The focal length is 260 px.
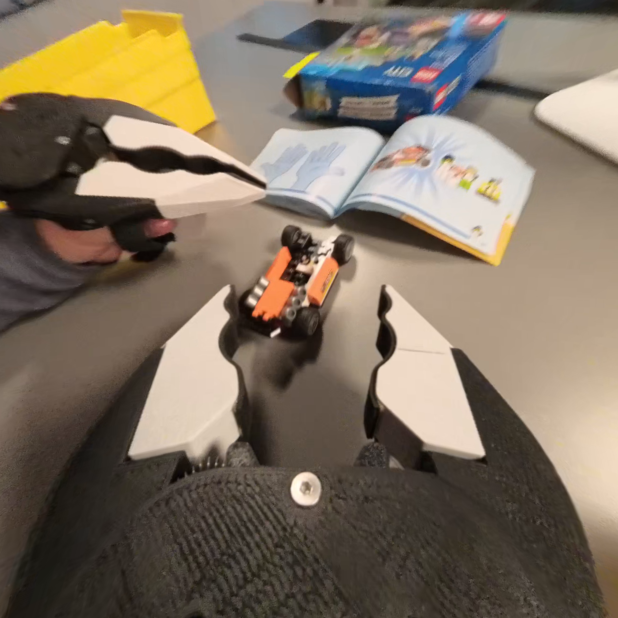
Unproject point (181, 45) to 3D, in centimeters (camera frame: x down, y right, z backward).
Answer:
(-30.1, -14.6, -29.7)

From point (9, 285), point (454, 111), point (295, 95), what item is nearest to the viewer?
point (9, 285)

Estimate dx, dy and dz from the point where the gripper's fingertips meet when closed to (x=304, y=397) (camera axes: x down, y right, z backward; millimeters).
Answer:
(67, -2, -3)

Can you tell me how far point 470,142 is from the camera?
0.20m

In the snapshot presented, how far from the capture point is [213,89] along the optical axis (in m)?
0.44

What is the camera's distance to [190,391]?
7.5 centimetres

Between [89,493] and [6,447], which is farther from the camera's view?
[6,447]

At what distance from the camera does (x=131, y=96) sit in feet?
0.98

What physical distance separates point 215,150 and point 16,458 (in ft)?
0.80

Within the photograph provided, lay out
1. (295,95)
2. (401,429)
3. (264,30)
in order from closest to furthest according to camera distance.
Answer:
(401,429), (295,95), (264,30)

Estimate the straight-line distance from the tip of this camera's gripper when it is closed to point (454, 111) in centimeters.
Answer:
26.8

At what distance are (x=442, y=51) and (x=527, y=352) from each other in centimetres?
27.9

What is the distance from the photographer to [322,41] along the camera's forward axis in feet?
1.45

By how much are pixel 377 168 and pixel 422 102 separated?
8.7 cm

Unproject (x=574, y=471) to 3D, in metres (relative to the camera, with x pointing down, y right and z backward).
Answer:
(0.073, 0.119, -0.116)

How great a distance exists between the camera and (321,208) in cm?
22.0

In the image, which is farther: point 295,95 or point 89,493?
point 295,95

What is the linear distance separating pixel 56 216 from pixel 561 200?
1.059ft

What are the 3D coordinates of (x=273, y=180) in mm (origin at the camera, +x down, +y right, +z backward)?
(-126, -35, -255)

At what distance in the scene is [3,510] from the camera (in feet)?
0.52

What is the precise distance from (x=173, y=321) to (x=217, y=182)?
0.11 m

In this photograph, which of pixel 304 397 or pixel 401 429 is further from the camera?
pixel 304 397

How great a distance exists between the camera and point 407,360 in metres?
0.09

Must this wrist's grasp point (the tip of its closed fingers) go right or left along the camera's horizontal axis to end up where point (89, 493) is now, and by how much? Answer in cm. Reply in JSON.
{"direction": "left", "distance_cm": 4.5}

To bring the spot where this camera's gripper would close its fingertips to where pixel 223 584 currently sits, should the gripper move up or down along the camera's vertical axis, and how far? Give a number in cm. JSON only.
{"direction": "down", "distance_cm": 5.5}

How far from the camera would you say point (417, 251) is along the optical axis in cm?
19.2

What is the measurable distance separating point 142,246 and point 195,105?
0.29 metres
